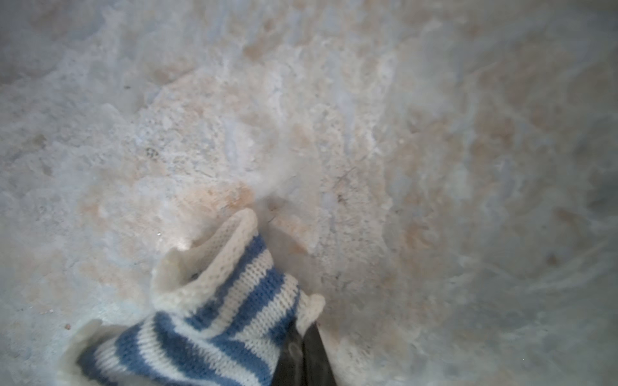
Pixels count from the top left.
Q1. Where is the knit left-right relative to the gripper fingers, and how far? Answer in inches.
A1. left: 1.0

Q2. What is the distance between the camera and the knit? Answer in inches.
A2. 3.3

